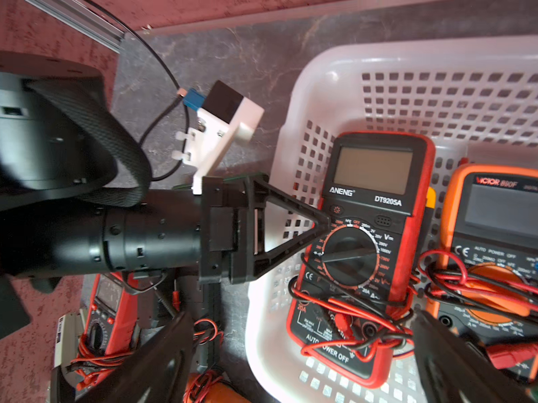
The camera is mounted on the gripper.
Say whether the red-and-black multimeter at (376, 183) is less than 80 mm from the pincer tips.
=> No
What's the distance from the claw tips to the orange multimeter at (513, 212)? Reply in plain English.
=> The orange multimeter at (513, 212) sits 182 mm from the gripper's fingertips.
